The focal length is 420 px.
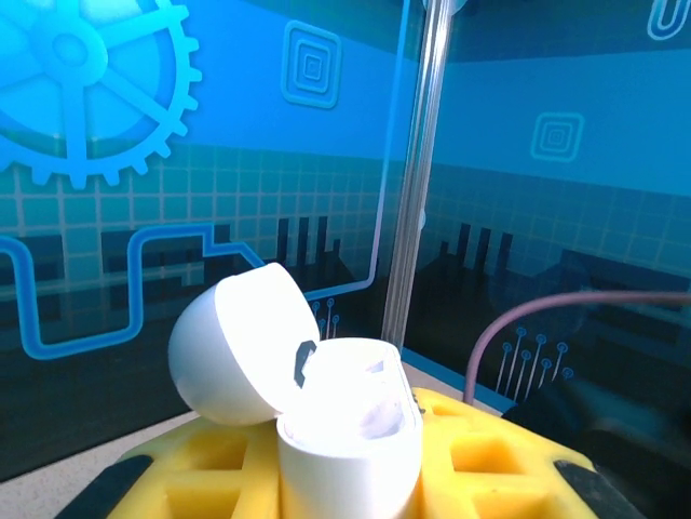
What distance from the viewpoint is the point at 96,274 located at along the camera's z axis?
1.680 feet

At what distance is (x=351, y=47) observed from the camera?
0.697 m

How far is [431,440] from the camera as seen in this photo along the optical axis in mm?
66

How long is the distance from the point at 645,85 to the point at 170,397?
824 mm

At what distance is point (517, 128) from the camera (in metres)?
0.728

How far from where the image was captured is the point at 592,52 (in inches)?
24.97

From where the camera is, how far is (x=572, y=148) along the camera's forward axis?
66.9 centimetres

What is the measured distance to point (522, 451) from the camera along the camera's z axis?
0.063 metres

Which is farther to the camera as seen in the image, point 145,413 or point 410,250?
point 410,250

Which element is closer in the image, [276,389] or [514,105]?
[276,389]

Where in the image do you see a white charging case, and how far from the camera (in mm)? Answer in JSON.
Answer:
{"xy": [348, 460], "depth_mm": 52}

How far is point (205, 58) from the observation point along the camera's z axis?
54.1 centimetres

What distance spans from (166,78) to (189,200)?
0.507ft

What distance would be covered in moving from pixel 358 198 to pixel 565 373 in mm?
477

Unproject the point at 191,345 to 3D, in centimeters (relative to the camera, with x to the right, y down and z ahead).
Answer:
(-2.3, 1.3, 6.3)

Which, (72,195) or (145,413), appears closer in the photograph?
(72,195)

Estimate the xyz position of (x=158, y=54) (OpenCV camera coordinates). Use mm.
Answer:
(-225, -245, 501)

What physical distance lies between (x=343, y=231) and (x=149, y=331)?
37.6cm
